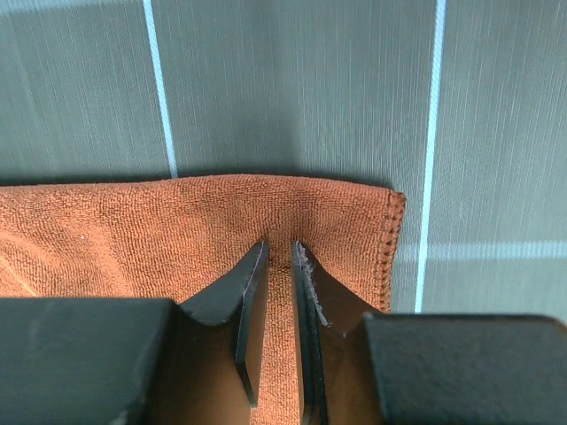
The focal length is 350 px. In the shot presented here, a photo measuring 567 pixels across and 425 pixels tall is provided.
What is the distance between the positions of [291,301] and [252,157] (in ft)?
0.213

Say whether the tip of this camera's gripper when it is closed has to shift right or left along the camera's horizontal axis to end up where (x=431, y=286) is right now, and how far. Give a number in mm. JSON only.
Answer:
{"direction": "right", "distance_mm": 67}

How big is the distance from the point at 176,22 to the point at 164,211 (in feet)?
0.233

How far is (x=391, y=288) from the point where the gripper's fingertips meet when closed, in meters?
0.051

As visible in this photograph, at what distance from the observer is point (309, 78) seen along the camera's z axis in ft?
0.423

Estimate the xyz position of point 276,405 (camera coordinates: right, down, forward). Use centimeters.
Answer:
(-0.4, 9.7, 17.3)

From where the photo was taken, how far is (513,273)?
148 mm

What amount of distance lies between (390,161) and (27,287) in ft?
0.554

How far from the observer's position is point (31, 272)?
0.153 meters

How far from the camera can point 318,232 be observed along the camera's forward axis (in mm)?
140

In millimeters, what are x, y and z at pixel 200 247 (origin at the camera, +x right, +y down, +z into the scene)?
(-35, 15, 145)

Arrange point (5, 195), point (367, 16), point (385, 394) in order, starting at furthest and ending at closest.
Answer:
point (5, 195) → point (367, 16) → point (385, 394)

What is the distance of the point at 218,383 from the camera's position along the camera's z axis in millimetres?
62

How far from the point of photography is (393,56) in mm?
124

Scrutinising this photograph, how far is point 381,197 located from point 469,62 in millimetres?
57

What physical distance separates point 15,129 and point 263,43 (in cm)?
11.0

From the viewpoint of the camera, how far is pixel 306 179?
136mm

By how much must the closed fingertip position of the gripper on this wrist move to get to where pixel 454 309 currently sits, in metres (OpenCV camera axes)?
(0.079, 0.026, 0.006)

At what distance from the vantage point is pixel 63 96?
0.137 m

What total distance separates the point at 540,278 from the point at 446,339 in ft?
0.492

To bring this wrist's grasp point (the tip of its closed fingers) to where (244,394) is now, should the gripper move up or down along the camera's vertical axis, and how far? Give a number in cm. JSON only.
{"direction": "down", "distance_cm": 2.7}

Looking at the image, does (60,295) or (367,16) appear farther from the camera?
(60,295)

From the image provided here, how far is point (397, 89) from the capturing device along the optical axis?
128 millimetres

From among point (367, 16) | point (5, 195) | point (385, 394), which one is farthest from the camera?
point (5, 195)

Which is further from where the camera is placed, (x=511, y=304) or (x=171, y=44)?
(x=511, y=304)

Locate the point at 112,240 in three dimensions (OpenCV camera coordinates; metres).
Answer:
(-0.072, 0.012, 0.144)

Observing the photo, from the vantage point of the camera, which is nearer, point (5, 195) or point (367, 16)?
point (367, 16)
